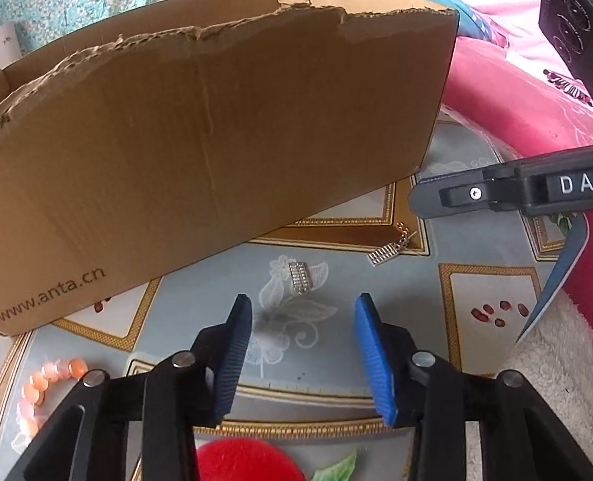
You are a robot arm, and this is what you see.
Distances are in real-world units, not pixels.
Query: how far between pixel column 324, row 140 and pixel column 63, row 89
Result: 110 mm
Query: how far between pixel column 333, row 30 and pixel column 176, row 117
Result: 66 mm
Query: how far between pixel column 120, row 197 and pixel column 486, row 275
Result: 178 mm
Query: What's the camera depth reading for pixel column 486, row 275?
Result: 142 mm
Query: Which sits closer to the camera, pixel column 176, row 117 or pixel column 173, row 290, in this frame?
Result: Pixel column 176, row 117
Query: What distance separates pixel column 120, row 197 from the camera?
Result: 104 mm
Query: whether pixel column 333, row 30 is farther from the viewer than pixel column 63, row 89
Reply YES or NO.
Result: YES
